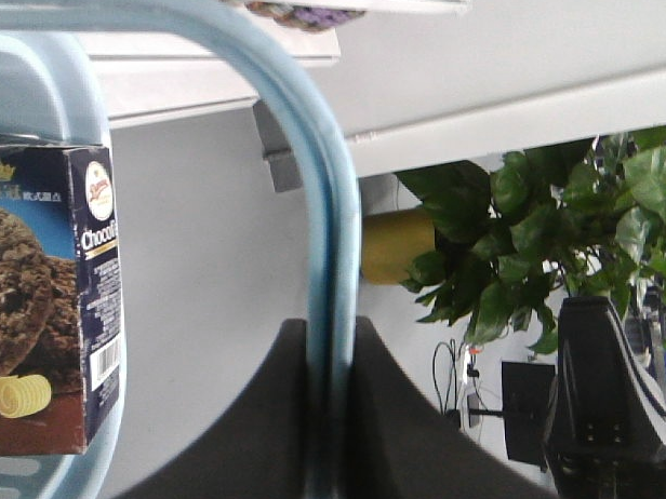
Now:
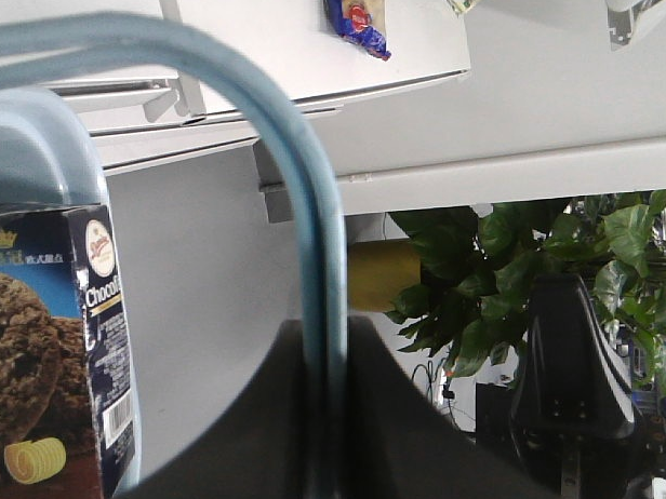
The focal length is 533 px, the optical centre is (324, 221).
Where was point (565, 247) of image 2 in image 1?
[584, 198]
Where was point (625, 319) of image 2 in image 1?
[652, 274]
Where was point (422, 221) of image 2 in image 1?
[432, 183]
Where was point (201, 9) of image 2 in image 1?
out of view
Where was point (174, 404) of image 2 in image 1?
[181, 372]
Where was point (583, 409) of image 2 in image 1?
moved
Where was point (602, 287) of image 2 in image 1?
[625, 235]
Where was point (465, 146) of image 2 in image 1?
[471, 93]
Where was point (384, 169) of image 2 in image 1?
[389, 126]
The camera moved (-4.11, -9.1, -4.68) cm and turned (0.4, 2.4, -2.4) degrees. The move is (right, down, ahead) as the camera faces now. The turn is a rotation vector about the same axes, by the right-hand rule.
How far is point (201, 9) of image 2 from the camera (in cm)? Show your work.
Match in image 1: out of view, so can't triangulate
Depth by eye: about 44.8 cm
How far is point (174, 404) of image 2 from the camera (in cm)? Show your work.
Match in image 1: (181, 372)
Lens distortion: small
Corrected for the turn = (181, 372) rotated by (-0.4, -2.4, 2.4) degrees = (150, 371)
Parallax in y = 371 - 404 = -33 px
Pixels from centre = 371 - 221 = 150 px
Depth = (focal length * move down - pixels from centre * move ahead) / parallax = (533 * (-9.1) - 150 * (-4.68)) / (-33) = (-4850.3 - (-702)) / (-33) = -4148.3 / (-33) = 125.7 cm
